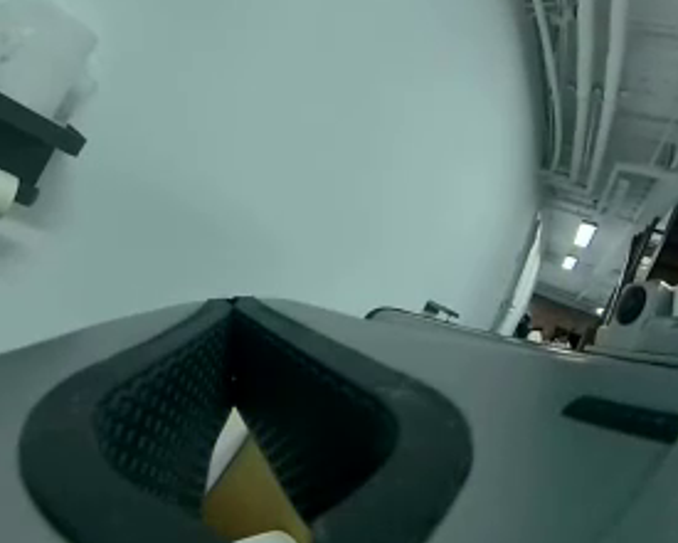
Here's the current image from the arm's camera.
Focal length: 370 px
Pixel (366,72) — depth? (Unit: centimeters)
72.0 cm

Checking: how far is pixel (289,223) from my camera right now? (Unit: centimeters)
71.6 cm

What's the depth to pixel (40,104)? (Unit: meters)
0.234 m

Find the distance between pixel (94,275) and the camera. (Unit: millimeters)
437 mm

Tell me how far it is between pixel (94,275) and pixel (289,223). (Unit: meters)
0.375 m

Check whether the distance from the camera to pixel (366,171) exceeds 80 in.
no

